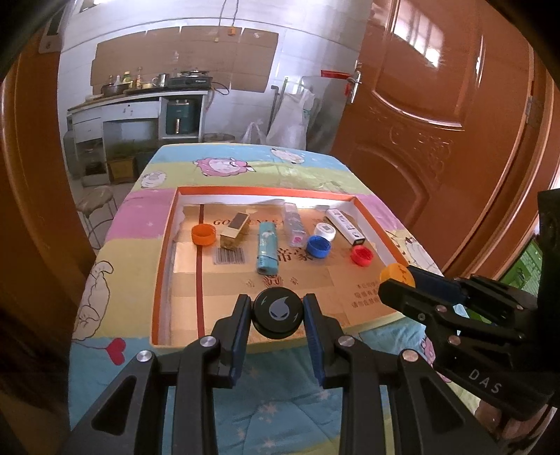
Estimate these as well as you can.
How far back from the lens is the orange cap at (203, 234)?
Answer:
Around 9.7 inches
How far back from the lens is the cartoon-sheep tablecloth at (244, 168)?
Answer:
Around 17.3 inches
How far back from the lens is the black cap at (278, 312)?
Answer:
Around 4.5 inches
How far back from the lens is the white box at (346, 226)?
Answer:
Around 12.5 inches
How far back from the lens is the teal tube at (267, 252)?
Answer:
Around 9.3 inches
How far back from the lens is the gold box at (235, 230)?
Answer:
Around 9.6 inches
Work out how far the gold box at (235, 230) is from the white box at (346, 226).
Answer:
Around 6.7 inches
